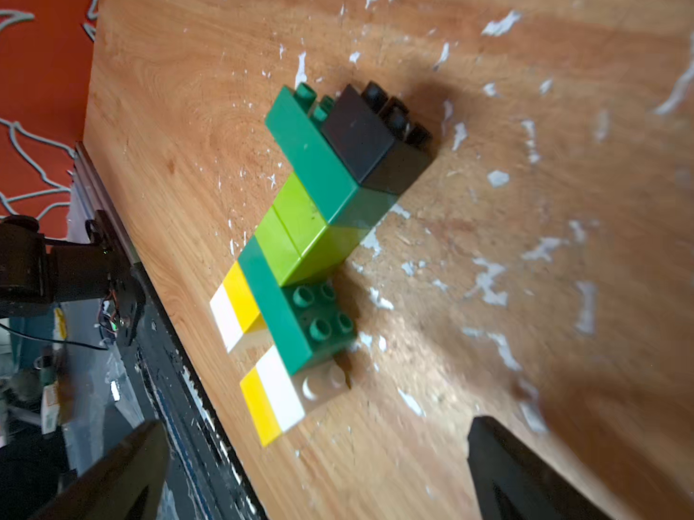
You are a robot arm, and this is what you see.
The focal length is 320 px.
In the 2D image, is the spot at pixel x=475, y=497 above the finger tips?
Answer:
no
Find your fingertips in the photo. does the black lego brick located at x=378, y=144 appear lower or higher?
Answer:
higher
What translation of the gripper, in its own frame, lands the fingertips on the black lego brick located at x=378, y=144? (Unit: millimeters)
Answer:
right by 21 mm, up by 70 mm, forward by 53 mm
